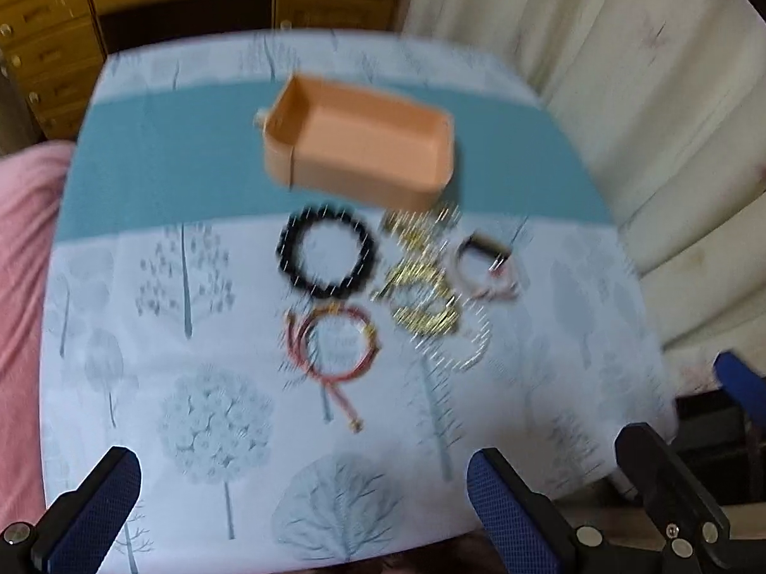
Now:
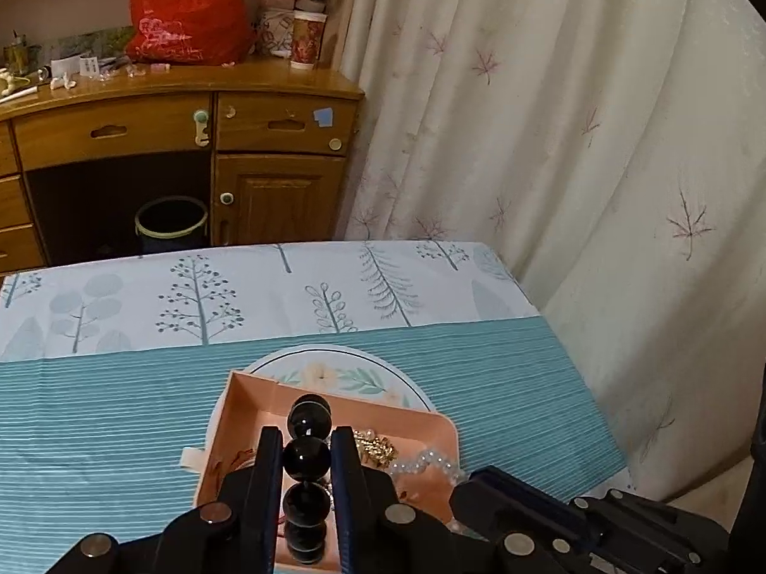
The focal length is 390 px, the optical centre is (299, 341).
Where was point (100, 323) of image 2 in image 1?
[193, 72]
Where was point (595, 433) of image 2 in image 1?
[585, 193]
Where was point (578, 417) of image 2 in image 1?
[569, 176]
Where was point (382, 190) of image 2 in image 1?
[424, 24]
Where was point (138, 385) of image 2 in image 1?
[224, 98]
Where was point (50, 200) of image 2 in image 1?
[119, 39]
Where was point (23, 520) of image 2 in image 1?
[125, 177]
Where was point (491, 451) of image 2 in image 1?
[487, 164]
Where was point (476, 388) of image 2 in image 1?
[478, 128]
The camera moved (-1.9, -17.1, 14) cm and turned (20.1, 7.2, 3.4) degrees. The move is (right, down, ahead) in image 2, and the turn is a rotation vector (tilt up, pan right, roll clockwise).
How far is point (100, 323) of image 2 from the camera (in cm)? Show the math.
Same point in image 1: (193, 72)
Lens distortion: too large to triangulate
Depth ≈ 35.0 cm
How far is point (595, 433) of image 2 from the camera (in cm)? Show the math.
Same point in image 1: (585, 193)
Lens distortion: too large to triangulate
Depth ≈ 34.4 cm
